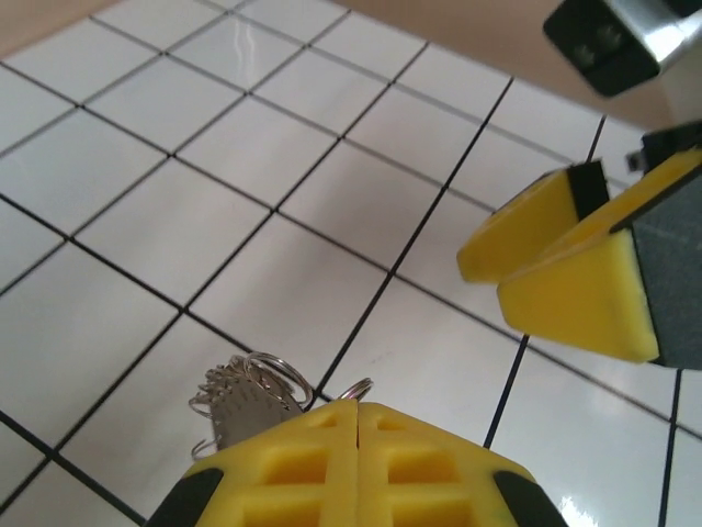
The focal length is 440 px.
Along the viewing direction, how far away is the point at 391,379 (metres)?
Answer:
That's 0.265 metres.
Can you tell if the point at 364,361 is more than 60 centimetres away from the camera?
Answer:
No
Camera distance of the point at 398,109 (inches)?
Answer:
16.1 inches, roughly.
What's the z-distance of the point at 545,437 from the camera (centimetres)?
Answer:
That's 25.6 centimetres.
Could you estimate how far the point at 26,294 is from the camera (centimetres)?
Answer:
27.0 centimetres, roughly.
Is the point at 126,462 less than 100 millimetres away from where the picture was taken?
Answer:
No
